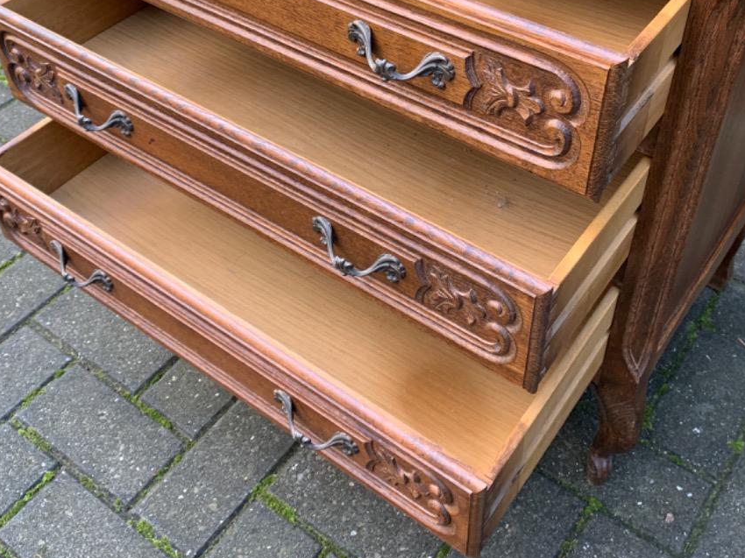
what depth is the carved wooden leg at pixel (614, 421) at Looks like 4.2 feet.
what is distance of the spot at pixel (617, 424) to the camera The depth is 4.2 feet.
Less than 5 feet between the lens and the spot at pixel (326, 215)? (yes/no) Yes
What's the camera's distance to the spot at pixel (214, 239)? Approximately 4.5 feet.
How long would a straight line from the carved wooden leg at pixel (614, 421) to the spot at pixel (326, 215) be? About 1.4 feet, straight-line.
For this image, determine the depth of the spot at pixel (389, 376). It's about 4.0 feet away.
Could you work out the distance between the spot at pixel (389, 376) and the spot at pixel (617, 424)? Looks like 0.8 feet.
